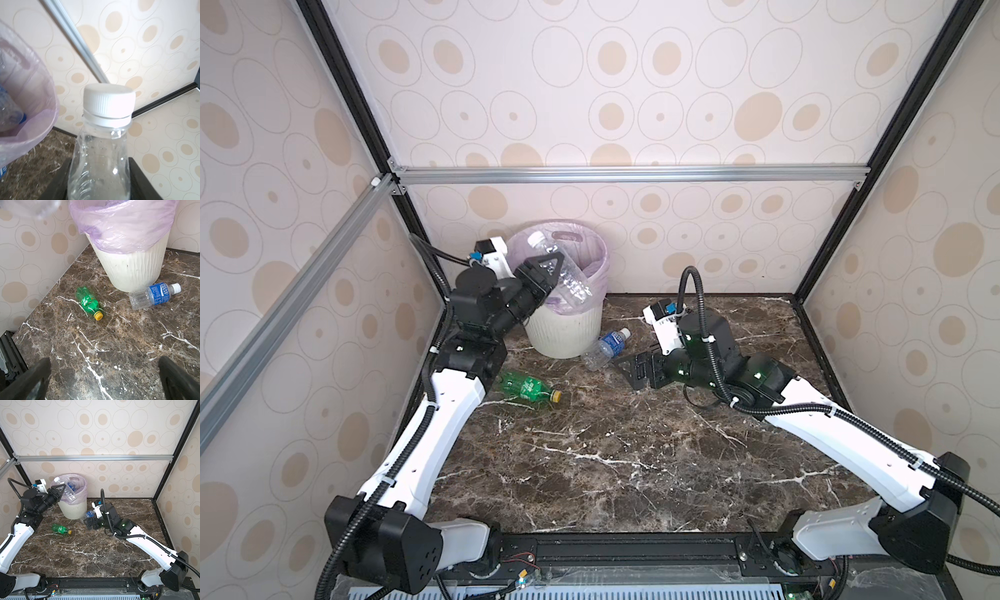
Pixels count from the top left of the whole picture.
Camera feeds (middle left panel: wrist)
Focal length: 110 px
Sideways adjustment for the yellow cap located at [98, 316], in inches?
0.7 in left
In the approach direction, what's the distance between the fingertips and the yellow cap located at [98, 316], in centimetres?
27.3 cm
